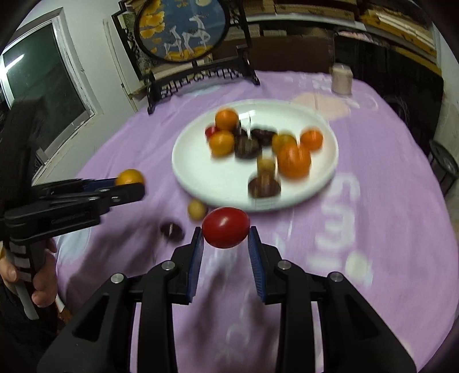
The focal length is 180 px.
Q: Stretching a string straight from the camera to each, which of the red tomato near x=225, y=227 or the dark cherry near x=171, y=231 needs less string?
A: The red tomato.
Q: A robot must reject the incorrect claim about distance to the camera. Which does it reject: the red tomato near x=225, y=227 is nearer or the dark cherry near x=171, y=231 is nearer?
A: The dark cherry is nearer.
